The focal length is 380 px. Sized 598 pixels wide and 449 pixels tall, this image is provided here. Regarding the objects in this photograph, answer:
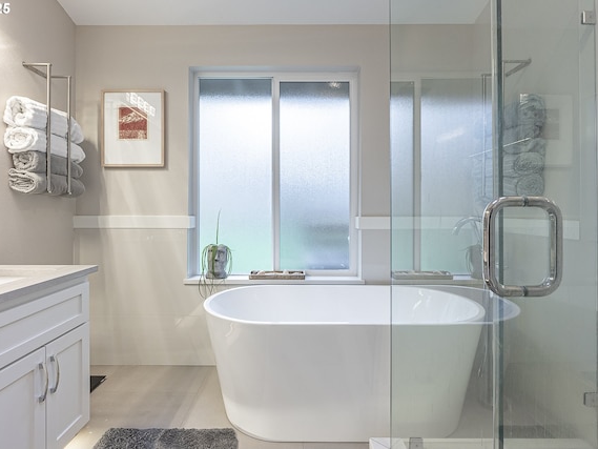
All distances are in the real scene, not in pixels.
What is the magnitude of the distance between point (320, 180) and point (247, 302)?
1.07 metres

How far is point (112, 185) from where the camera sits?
2.74 metres

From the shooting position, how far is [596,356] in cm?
112

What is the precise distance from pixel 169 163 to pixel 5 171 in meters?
0.97

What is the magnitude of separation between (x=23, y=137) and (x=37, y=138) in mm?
61

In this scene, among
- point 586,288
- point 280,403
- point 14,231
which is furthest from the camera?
point 14,231

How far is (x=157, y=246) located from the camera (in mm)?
2735

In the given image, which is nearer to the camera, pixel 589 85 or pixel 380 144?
pixel 589 85

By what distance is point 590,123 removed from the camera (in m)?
1.09

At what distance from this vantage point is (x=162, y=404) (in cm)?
217

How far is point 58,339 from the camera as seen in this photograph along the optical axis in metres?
1.55

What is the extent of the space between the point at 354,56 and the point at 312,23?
377mm

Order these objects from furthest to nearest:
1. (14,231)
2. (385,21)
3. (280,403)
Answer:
(385,21), (14,231), (280,403)

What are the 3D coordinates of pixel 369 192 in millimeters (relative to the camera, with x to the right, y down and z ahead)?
(513, -230, 2762)

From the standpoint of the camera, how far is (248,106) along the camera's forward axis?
2915 mm

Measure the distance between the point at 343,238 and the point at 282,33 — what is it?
157 centimetres

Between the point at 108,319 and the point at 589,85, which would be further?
the point at 108,319

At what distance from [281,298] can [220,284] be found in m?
0.46

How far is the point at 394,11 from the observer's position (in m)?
1.39

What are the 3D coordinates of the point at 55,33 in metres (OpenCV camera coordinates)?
(-1.61, -1.26, 2.50)

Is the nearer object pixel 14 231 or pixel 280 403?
pixel 280 403

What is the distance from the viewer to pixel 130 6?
8.32 ft

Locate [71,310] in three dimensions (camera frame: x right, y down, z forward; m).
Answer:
(-1.00, 0.38, 1.67)
